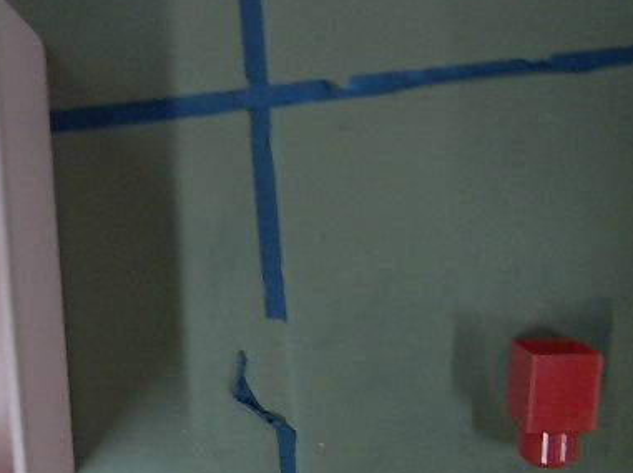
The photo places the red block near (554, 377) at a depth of 33.5 cm.
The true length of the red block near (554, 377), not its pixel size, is 5.9 cm.
